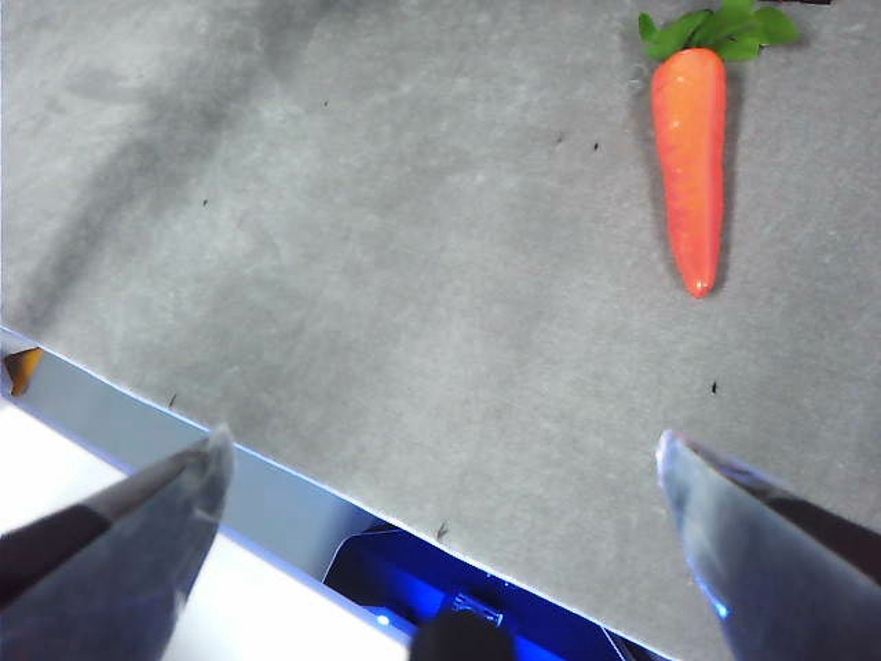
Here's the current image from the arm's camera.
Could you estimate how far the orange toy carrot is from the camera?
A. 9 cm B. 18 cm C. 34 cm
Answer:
C
